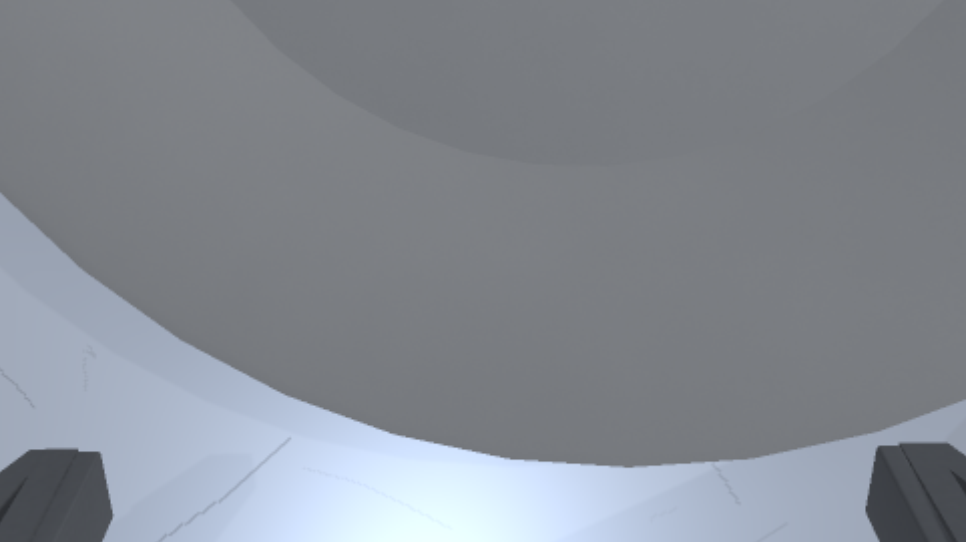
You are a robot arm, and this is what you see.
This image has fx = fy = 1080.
Figure out the distance from the fingertips to the spot at pixel (15,456). [meters]
That's about 0.181 m.
Measure how far the plate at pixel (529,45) sits above or below the gripper's centerline in the wrist view. [meters]
Just 0.018 m up.
How distant is the spot at pixel (225,536) from the gripper fingertips, in meters?
0.160 m.
left/right distance from the fingertips to the plate
[meters]
About 0.007 m to the right.
